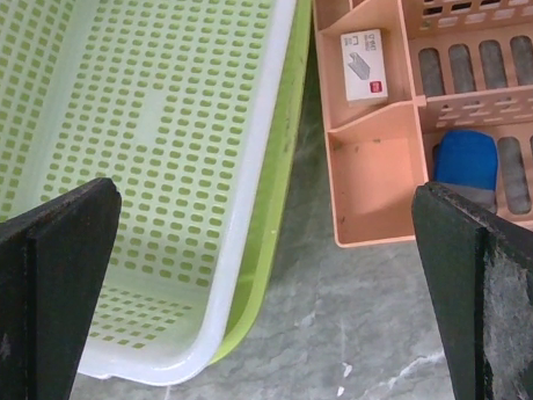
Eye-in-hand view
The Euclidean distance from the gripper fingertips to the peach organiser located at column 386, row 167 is twenty-six centimetres.
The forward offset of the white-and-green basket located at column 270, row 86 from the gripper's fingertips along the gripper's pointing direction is fourteen centimetres.
